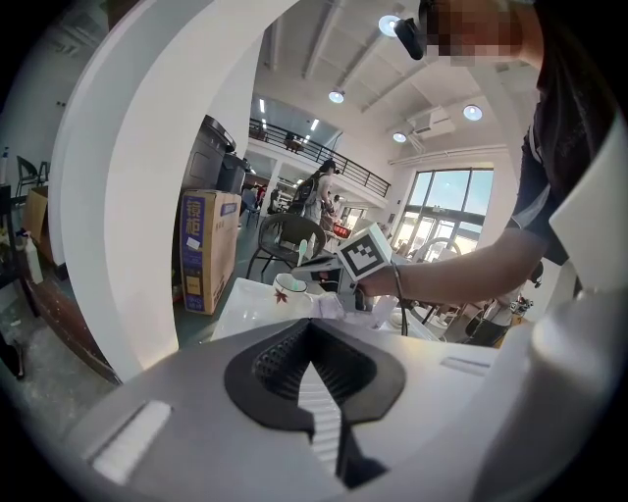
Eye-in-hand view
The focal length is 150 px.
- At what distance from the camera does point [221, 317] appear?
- 0.25 meters
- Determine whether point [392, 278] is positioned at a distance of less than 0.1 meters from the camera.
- No
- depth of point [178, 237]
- 0.59 meters
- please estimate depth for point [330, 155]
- 5.64 meters
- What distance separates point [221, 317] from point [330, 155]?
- 6.84 meters
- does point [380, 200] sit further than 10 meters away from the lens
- No
